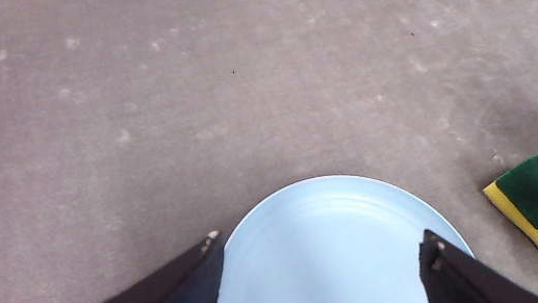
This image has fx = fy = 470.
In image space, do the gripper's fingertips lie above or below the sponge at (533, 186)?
Below.
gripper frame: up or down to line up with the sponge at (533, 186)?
Down.
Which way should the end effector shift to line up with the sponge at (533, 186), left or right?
Right.
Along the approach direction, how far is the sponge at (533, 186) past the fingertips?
26.5 centimetres.
